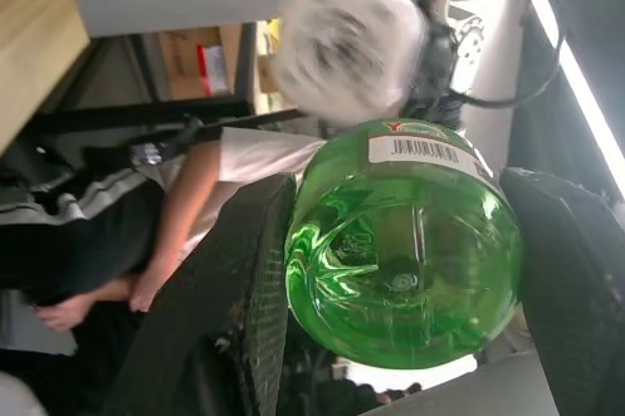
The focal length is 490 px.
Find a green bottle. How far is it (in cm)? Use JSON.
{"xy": [404, 248], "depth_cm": 8.6}
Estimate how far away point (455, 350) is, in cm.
9.2
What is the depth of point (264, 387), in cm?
6.7
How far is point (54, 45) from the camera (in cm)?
42.7
